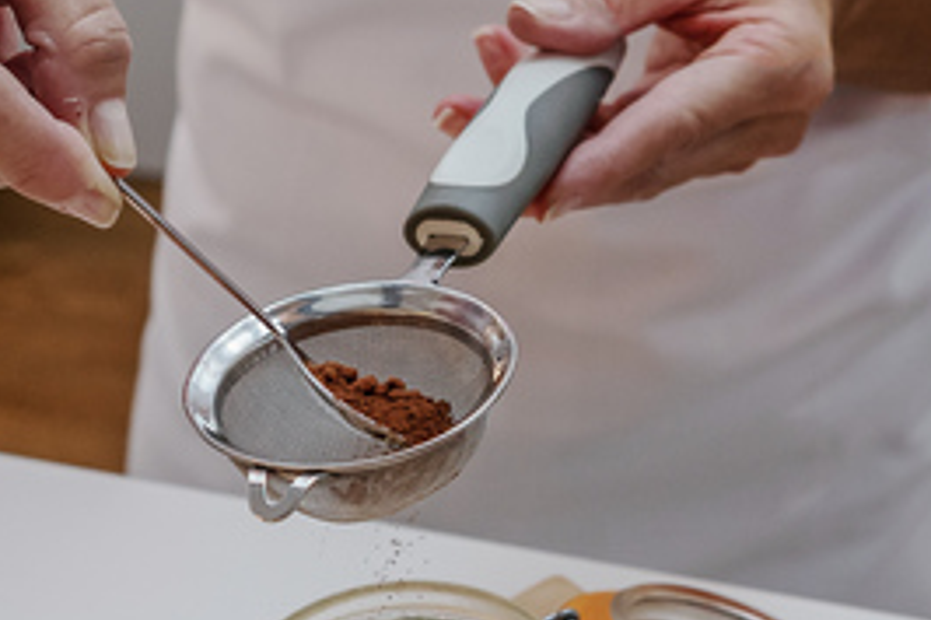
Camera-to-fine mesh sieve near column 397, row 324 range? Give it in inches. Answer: 31.0 inches
